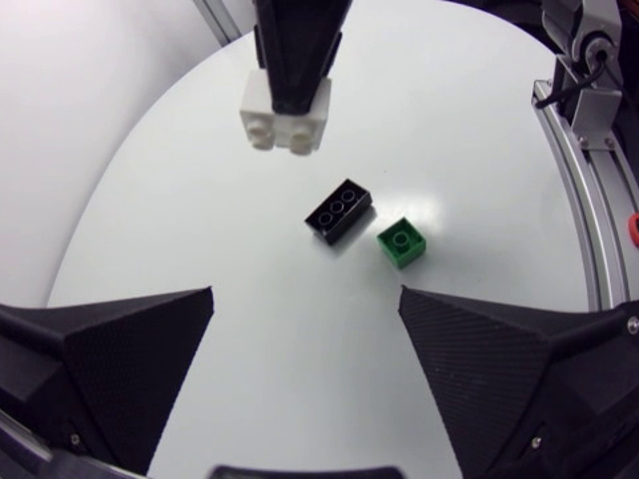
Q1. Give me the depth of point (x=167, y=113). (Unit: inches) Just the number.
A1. 23.6

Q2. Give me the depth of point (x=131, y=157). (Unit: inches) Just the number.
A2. 22.2

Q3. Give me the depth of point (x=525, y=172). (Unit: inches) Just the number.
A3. 10.1

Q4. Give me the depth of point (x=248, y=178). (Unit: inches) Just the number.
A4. 15.1

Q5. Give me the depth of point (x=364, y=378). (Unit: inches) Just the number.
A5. 9.0

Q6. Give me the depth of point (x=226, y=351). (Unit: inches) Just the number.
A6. 11.0

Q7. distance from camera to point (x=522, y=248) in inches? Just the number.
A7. 9.0

